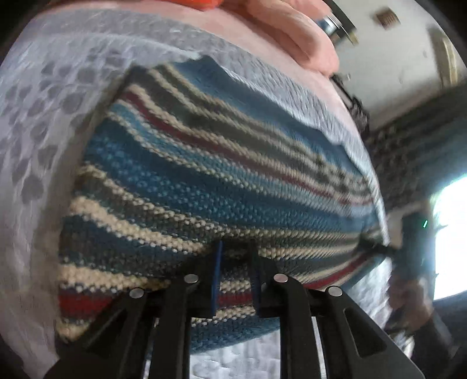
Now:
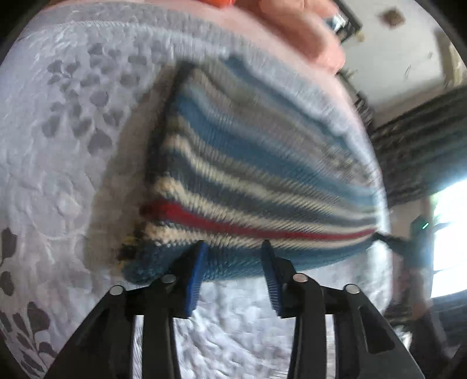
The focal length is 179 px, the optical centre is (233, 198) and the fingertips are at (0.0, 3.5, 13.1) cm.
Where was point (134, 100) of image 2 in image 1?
[73, 129]
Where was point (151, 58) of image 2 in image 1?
[101, 73]
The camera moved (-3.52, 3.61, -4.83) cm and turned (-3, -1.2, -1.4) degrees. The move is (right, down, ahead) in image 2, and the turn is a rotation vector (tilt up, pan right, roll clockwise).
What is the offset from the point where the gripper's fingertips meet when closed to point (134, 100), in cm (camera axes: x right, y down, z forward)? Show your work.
Same point in image 1: (73, 129)
Lens distortion: too large to triangulate
Depth by eye ≈ 13.8 cm
Right of the camera ≈ -9.8 cm
Down from the camera ≈ -9.7 cm
From the fingertips = (right, down, depth) - fingertips = (-9.8, -9.7, 13.8) - (0.0, 3.5, 13.1) = (-9.8, -13.2, 0.7) cm
Between the fingers? no
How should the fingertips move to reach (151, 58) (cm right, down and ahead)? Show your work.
Same point in image 1: (101, 73)
Lens distortion: too large to triangulate
Depth by eye ≈ 15.5 cm
Right of the camera ≈ -10.3 cm
Down from the camera ≈ -17.6 cm
From the fingertips = (right, down, depth) - fingertips = (-10.3, -17.6, 15.5) - (0.0, 3.5, 13.1) = (-10.3, -21.1, 2.4) cm
Between the fingers? no
